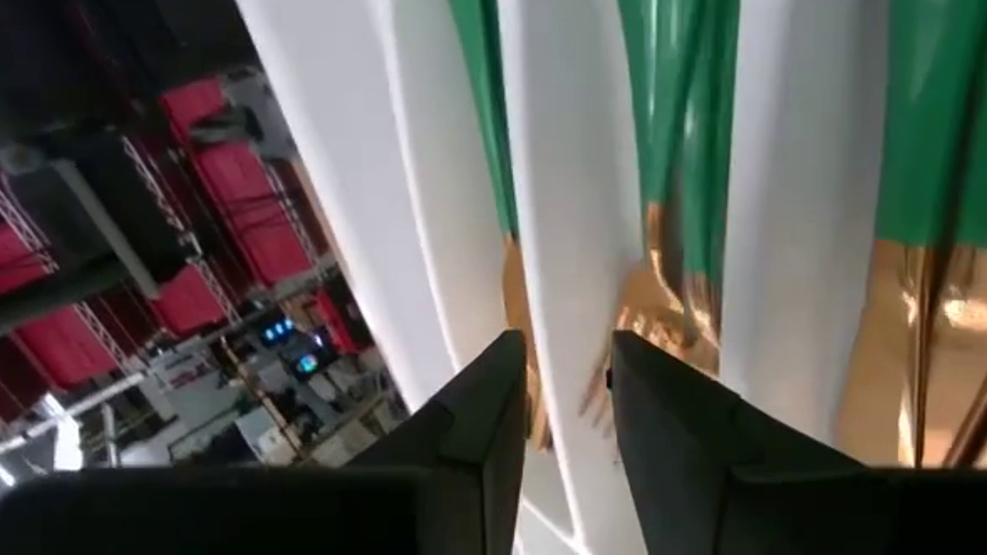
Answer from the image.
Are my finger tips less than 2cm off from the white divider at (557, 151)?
no

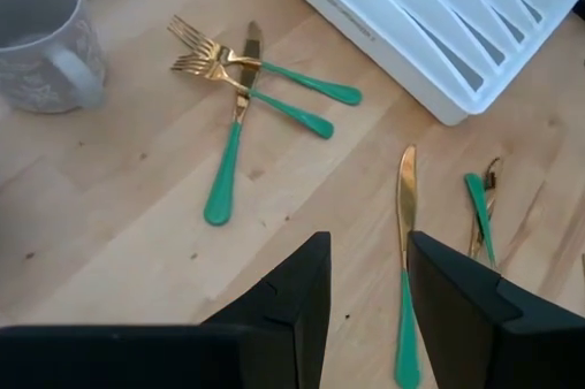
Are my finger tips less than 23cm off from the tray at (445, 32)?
no

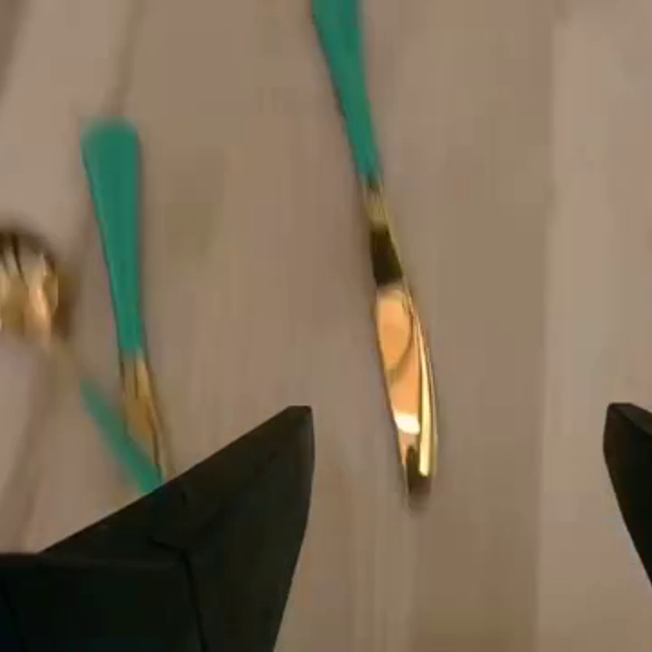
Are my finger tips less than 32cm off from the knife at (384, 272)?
yes

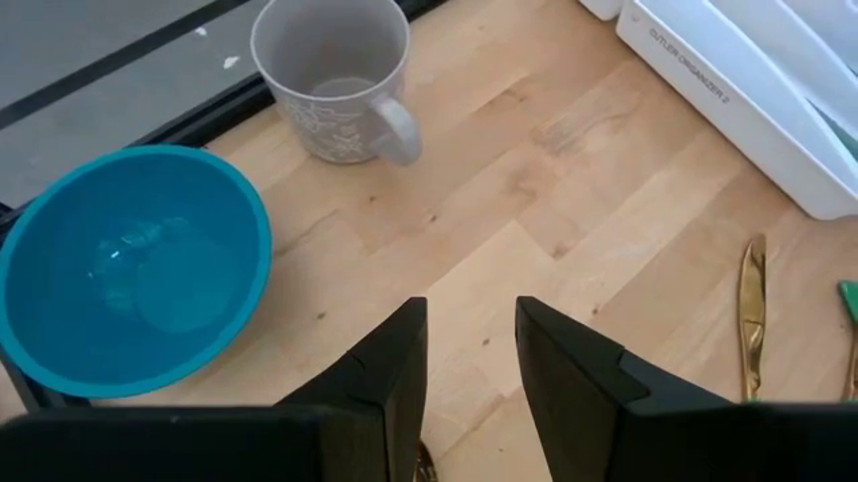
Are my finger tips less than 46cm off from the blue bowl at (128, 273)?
yes

